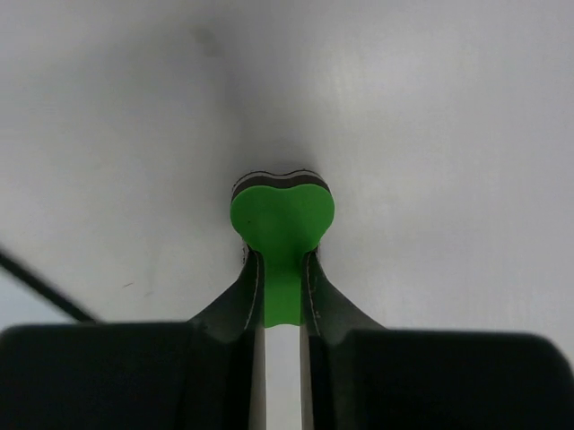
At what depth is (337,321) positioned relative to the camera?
0.266ft

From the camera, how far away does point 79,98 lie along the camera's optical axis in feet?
0.459

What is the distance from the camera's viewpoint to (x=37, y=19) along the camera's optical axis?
0.128 m

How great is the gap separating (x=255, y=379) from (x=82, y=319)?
154mm

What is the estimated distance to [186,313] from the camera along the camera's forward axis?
190 mm

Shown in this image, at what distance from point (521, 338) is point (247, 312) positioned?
0.063m

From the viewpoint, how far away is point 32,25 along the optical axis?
12.9 centimetres

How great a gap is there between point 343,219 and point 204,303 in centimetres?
8.7

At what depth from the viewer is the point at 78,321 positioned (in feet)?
0.621

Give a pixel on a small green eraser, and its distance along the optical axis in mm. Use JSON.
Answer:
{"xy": [282, 224], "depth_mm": 135}

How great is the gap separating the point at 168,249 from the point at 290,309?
6.7cm

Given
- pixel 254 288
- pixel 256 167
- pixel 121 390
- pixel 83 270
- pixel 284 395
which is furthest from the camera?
pixel 284 395

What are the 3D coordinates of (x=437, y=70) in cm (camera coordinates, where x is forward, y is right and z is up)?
(13.8, 5.9, 5.9)

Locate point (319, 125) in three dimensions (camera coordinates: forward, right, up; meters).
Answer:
(0.147, 0.013, 0.039)

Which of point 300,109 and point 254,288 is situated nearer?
point 254,288

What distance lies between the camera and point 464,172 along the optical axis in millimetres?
158

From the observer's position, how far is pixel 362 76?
0.455 ft

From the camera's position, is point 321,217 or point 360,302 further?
point 360,302
